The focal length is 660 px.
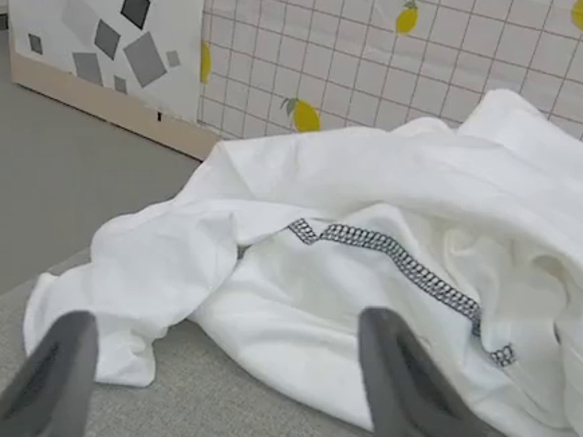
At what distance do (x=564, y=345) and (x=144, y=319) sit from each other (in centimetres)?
16.1

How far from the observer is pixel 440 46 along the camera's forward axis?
3.234 feet

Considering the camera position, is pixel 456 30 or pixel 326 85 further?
pixel 326 85

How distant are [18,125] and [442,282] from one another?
1.230 metres

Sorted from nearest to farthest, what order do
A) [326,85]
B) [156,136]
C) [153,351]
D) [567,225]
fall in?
[567,225] < [153,351] < [326,85] < [156,136]

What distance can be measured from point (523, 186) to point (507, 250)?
0.035 m

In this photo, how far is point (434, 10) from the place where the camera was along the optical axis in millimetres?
974

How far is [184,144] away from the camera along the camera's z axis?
1.278 m

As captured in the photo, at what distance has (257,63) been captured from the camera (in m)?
1.141

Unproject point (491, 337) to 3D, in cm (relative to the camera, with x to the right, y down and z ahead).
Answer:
(7.5, 4.5, 25.9)

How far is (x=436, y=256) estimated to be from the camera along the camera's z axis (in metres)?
0.277

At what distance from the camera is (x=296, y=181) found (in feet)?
0.990

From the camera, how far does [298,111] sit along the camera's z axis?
113.4 centimetres

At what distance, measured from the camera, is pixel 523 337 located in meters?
0.253

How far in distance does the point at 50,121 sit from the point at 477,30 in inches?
33.26

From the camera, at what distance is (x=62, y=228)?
1018mm

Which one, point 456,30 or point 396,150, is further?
point 456,30

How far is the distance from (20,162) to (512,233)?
110.6 centimetres

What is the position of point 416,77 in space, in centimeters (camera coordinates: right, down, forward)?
(17.7, -20.3, 101.9)

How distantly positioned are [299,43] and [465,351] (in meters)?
0.892

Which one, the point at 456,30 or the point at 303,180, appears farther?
the point at 456,30

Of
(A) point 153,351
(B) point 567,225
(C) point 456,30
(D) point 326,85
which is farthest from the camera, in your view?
(D) point 326,85

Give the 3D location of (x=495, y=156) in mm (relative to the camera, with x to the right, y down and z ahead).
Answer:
(85, -26, 296)
